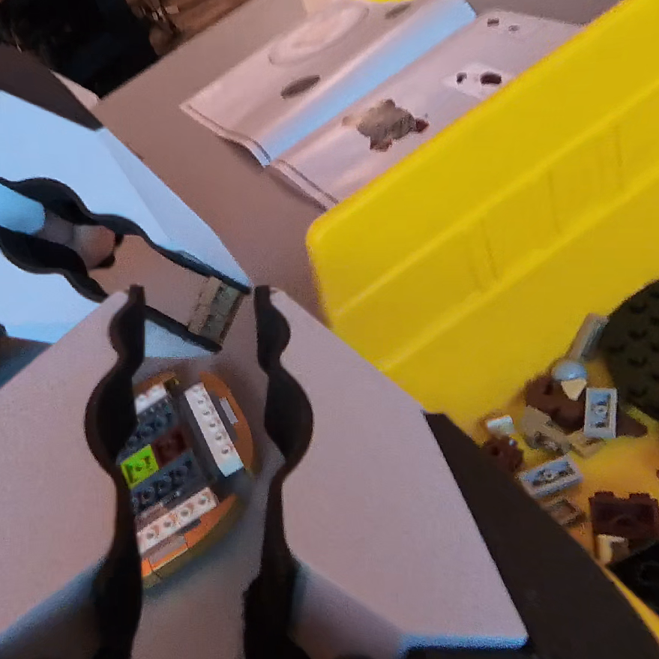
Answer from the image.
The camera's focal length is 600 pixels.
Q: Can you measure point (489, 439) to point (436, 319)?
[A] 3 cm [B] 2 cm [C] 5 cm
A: C
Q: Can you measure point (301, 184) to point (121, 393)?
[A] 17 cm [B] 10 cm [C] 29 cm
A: C
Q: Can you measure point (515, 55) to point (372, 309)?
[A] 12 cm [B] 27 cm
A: B
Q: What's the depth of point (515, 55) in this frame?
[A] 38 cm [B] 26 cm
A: A
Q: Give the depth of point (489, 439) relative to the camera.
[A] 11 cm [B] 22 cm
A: B
